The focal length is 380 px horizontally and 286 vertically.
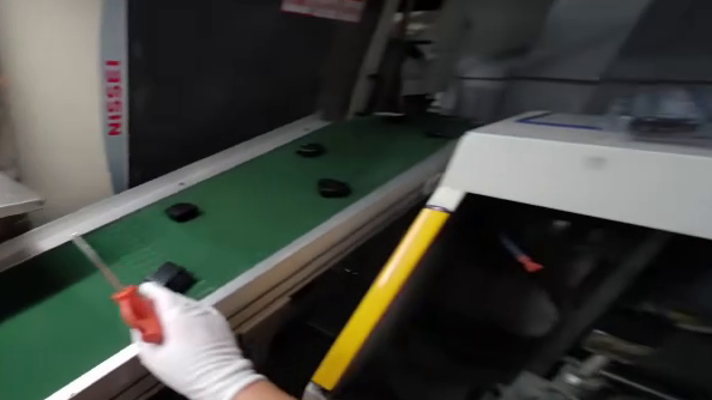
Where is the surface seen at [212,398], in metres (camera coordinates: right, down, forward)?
(-0.108, 0.217, 0.293)

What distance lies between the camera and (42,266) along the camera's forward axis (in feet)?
1.745

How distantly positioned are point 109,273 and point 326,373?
0.428 metres

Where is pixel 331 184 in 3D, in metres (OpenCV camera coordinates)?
(-0.045, -0.037, 0.744)

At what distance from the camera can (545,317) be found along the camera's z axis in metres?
1.071

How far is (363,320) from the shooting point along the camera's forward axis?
61.5cm

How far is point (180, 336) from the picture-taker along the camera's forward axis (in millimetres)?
306

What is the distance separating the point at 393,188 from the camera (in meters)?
0.741

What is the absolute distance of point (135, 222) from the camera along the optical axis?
59.6 centimetres

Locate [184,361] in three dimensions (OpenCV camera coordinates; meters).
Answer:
(-0.135, 0.184, 0.298)

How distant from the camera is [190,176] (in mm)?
787

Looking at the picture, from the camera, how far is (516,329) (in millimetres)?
1063

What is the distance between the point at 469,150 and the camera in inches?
24.86
